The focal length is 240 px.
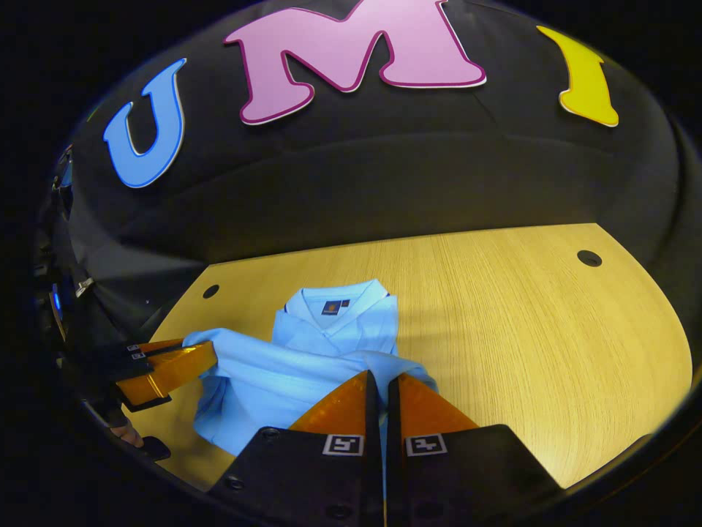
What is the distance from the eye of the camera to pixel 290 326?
1.129 ft

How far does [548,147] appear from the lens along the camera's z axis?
0.24 metres

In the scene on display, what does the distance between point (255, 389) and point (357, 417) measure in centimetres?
12.6

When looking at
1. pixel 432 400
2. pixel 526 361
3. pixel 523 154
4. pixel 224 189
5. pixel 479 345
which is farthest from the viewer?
pixel 224 189

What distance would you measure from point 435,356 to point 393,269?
0.20 meters

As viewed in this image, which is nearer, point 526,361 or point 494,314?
point 526,361

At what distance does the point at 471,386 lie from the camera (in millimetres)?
188

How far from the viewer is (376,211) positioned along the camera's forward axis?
425 millimetres

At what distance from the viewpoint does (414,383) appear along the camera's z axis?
107 mm

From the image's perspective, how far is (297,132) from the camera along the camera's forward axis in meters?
0.30

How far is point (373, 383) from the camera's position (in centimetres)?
11.2

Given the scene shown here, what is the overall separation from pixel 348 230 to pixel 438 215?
18.2 centimetres

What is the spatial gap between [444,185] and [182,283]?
0.77 m

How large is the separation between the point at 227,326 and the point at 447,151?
513 millimetres

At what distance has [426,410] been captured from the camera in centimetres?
7.9

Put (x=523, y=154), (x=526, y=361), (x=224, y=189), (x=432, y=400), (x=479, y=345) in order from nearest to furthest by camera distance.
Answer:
(x=432, y=400), (x=526, y=361), (x=479, y=345), (x=523, y=154), (x=224, y=189)

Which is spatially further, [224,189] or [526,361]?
[224,189]

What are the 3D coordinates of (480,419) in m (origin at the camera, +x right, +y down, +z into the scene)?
(0.118, 0.171, 0.153)

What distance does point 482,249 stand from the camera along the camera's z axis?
382 mm

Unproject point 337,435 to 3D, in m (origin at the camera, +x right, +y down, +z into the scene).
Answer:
(-0.007, 0.066, 0.060)

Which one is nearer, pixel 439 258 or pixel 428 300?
pixel 428 300

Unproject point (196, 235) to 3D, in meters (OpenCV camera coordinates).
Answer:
(-0.396, -0.082, 0.501)

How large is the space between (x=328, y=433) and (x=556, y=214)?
21.51 inches
